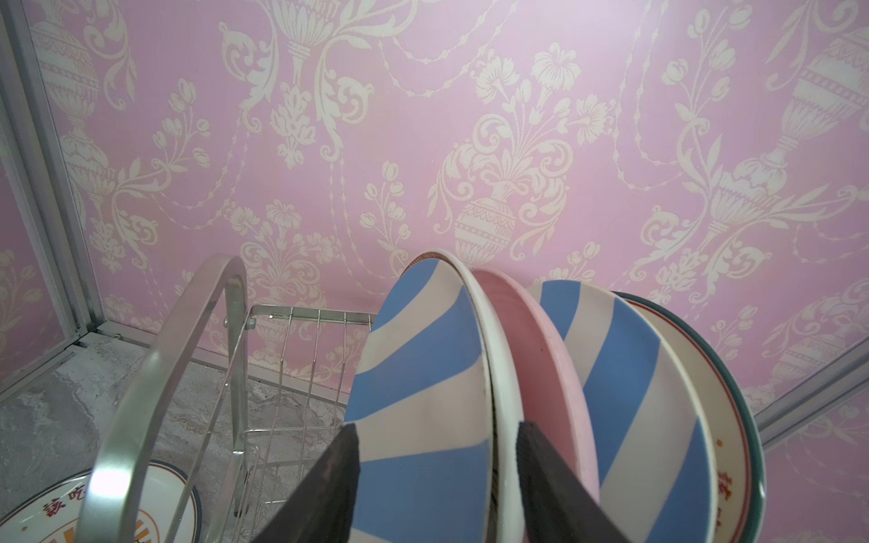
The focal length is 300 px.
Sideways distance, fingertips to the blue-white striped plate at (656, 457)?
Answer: 12.0 centimetres right
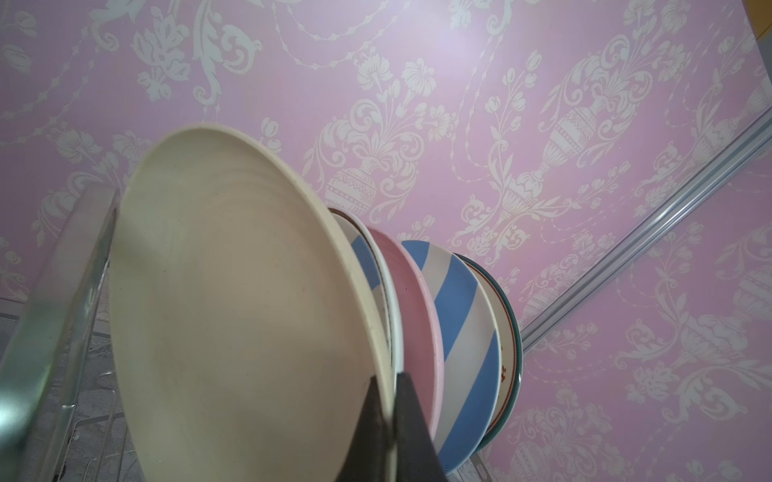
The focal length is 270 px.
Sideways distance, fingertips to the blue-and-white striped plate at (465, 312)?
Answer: 6.8 centimetres right
